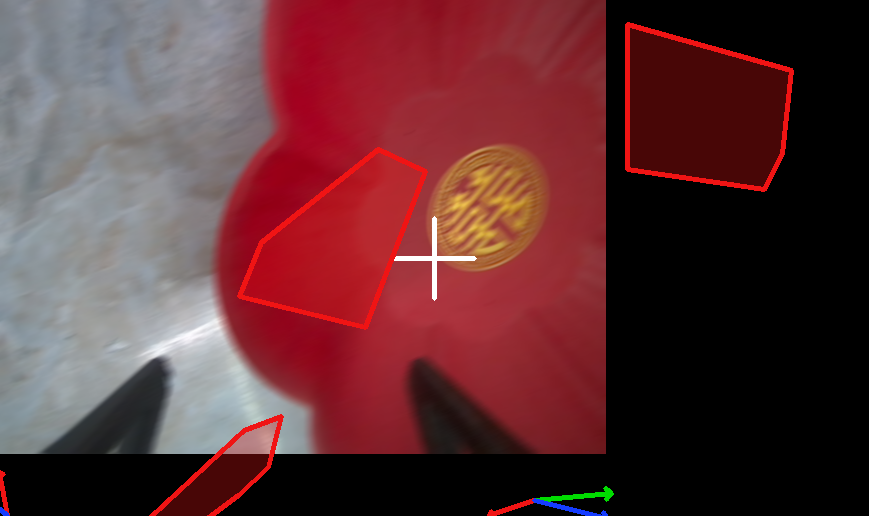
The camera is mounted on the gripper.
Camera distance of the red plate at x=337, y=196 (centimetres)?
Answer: 12.2 cm
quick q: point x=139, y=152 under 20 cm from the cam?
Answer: Yes
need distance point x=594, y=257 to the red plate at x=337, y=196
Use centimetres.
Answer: 14.9 cm
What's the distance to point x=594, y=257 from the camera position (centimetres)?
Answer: 14.7 cm
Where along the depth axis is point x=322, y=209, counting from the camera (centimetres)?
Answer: 12.0 cm
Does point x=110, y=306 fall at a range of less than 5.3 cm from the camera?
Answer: No
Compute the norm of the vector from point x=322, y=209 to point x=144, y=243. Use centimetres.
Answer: 9.0 cm
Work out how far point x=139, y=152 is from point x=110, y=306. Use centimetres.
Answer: 7.6 cm
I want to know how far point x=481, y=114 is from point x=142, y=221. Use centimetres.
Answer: 17.1 cm
